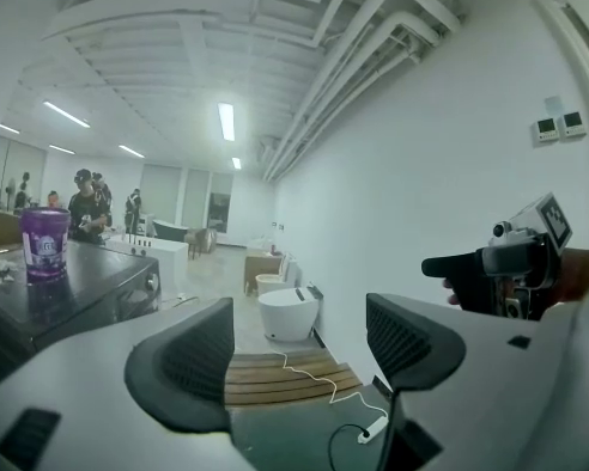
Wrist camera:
The spot at <175, 105> is at a depth of seven feet.
The distance between the lens and the spot at <268, 136> is ten feet.
In the comparison between the spot at <382, 95> and the spot at <279, 158>, the closer to the camera is the spot at <382, 95>.
Measured in 3D, the distance from the spot at <382, 95> to the spot at <177, 277> is twelve feet.
The camera's distance to the spot at <237, 219> comes out to sixteen feet.
Measured point to point, the spot at <175, 105> and the spot at <268, 136> are six feet apart.
